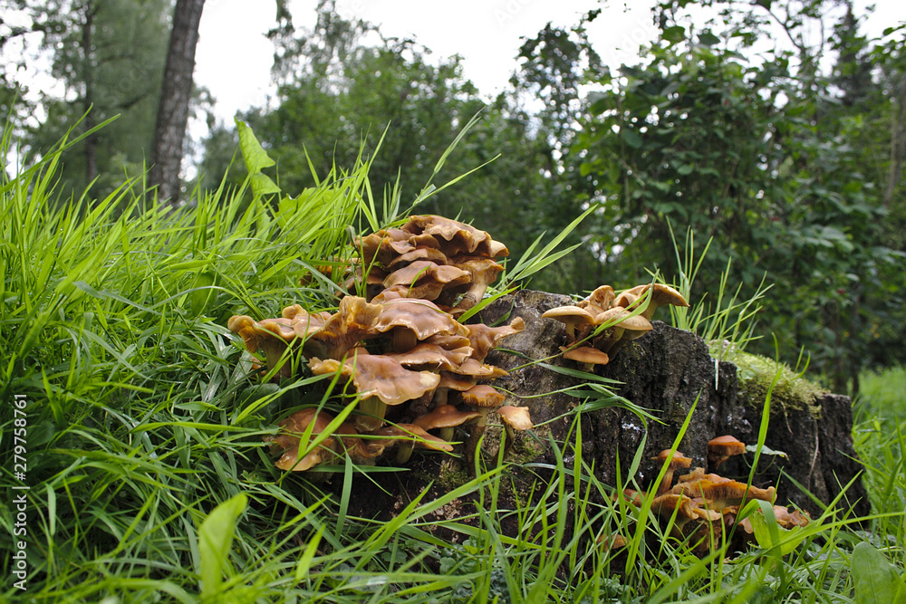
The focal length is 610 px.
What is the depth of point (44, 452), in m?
0.335
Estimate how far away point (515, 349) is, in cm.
52.0
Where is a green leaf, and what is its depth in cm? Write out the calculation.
Location: (255, 160)
Edge pixels: (239, 119), (268, 194)
Apparent size = sqrt((268 - 239)^2 + (194 - 119)^2) = 80 px
Real size: about 7.5 cm
Distance = focal length * real size / apparent size = 610 * 7.5 / 80 = 57.2 cm
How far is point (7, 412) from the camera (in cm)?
34.5
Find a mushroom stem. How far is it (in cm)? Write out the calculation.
Location: (476, 436)
Edge pixels: (469, 467), (484, 407)
Apparent size = sqrt((484 - 469)^2 + (467 - 407)^2) = 62 px
Real size: about 4.3 cm
Distance = focal length * real size / apparent size = 610 * 4.3 / 62 = 42.3 cm
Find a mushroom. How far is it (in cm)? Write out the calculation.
Location: (378, 384)
Edge pixels: (312, 371), (432, 389)
Apparent size = sqrt((432 - 312)^2 + (389 - 371)^2) = 121 px
Real size: about 7.3 cm
Distance = focal length * real size / apparent size = 610 * 7.3 / 121 = 36.8 cm
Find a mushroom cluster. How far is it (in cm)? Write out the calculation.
Location: (394, 349)
Edge pixels: (277, 464), (506, 249)
Apparent size = sqrt((506 - 277)^2 + (464 - 249)^2) = 314 px
Real size: about 20.5 cm
Distance = focal length * real size / apparent size = 610 * 20.5 / 314 = 39.8 cm
